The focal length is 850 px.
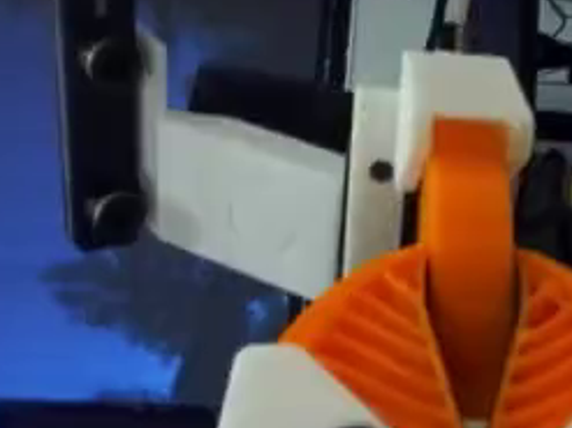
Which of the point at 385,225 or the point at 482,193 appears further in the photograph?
the point at 385,225

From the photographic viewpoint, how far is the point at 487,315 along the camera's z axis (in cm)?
17.8

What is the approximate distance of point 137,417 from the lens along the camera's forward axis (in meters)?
1.841

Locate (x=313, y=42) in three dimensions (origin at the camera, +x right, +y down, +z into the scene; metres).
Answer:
(0.099, -0.578, 2.896)

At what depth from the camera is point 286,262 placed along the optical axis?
0.327 metres

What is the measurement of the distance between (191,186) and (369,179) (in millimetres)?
91

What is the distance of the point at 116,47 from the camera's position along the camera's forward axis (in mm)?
331

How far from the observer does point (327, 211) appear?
31.0 cm

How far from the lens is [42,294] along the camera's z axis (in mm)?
2364

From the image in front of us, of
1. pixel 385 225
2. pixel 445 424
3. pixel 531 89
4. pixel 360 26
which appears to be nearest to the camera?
pixel 445 424

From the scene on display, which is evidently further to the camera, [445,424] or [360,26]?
[360,26]

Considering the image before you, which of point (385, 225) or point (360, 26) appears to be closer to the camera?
point (385, 225)

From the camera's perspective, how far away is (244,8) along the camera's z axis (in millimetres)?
2972

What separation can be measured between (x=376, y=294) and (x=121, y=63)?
0.618 feet

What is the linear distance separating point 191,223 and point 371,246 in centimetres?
9.1

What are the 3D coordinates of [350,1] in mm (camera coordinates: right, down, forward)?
(227, -737, 2946)

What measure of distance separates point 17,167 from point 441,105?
2.437 m

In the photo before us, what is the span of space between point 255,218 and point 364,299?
0.511 feet

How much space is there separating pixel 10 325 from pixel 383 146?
7.212 ft

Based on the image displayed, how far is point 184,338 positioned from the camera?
7.572 ft

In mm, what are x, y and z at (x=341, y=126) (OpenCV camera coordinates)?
(24, -37, 357)

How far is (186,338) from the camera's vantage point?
2.307m

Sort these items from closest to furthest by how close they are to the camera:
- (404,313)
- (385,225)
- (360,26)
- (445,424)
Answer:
1. (445,424)
2. (404,313)
3. (385,225)
4. (360,26)
